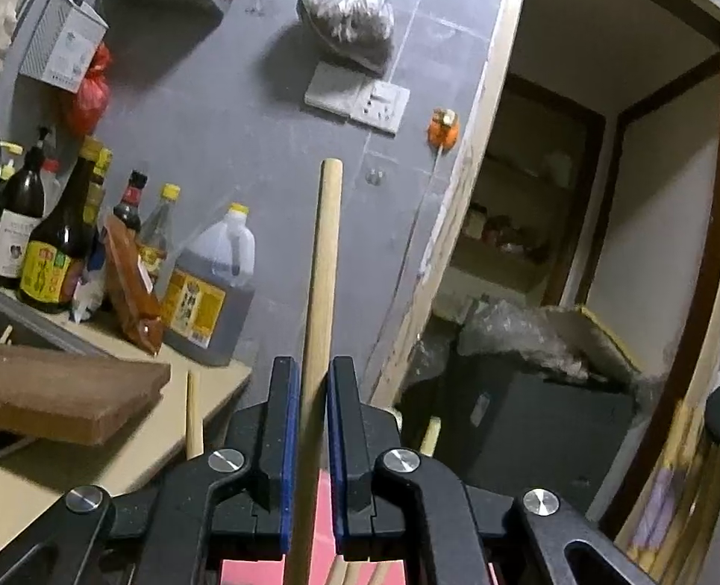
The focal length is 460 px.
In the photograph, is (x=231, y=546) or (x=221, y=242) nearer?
(x=231, y=546)

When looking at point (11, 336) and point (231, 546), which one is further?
point (11, 336)

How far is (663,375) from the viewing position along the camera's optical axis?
44.69 inches

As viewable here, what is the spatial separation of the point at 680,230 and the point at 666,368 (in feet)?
1.550

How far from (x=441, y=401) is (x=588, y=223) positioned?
3.702 feet

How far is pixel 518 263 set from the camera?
211.5cm

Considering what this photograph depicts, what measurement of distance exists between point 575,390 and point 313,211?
913mm

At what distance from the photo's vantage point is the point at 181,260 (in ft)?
2.286

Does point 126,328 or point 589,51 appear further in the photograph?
point 589,51

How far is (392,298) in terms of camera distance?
78.5 centimetres

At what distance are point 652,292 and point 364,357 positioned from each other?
1.171 m

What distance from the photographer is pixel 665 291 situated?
50.40 inches

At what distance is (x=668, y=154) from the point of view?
142.3cm

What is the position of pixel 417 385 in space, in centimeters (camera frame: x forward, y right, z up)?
(180.9, 23.3, -37.2)

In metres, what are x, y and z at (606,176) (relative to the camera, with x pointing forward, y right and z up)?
(1.917, 1.196, 0.521)

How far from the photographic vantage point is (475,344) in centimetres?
139.4

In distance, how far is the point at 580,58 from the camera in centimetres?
178.6
